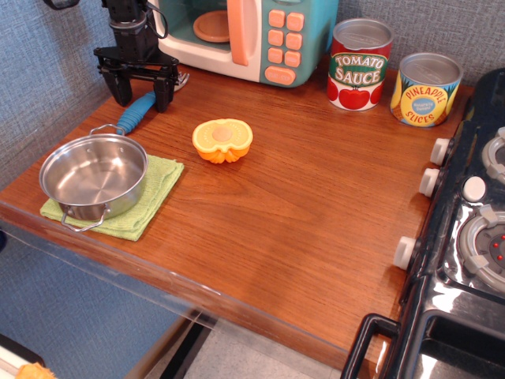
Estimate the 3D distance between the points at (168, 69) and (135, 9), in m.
0.075
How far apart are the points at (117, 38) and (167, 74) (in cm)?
6.4
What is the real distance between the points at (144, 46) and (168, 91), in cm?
5.5
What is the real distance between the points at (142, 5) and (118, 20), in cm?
3.0
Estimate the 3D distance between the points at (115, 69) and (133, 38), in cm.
6.0
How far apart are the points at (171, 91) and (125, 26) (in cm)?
10.0
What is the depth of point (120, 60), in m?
0.537
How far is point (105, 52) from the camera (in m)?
0.546
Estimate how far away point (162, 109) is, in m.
0.571
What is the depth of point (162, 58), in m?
0.537
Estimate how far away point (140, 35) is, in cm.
51.1
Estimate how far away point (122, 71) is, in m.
0.556
